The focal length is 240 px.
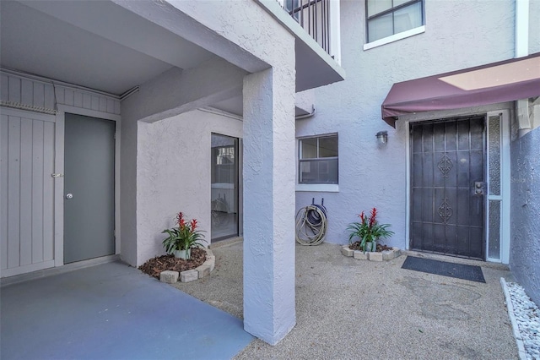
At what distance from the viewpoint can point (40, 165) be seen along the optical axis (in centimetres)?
318

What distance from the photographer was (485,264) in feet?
11.5

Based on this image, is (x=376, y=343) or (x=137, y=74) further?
(x=137, y=74)

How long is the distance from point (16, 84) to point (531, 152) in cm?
612

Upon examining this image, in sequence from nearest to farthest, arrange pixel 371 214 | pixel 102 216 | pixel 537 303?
1. pixel 537 303
2. pixel 102 216
3. pixel 371 214

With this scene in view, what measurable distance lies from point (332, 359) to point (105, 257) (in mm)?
3625

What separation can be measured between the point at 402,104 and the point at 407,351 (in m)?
3.07

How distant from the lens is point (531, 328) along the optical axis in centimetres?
202

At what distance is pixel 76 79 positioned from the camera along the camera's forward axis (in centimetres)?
324

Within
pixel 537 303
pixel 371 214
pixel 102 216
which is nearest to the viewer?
pixel 537 303

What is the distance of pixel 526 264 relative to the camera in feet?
8.80

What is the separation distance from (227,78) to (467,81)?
3282 mm

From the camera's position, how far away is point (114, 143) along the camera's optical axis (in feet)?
12.7

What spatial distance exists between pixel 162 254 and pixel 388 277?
3331mm

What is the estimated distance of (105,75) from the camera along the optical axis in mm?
3137

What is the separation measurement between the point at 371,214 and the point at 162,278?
142 inches

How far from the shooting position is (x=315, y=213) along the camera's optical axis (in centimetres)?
510

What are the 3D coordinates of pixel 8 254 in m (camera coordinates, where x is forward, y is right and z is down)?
(2.93, -3.23, 0.92)

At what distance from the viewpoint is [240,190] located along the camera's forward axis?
5121mm

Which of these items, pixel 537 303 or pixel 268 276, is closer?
pixel 268 276

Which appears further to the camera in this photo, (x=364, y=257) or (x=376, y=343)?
(x=364, y=257)

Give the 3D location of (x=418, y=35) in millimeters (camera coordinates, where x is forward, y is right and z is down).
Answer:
(4035, 2515, -2458)

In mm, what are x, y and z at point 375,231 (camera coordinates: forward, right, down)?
(4113, 1819, 884)
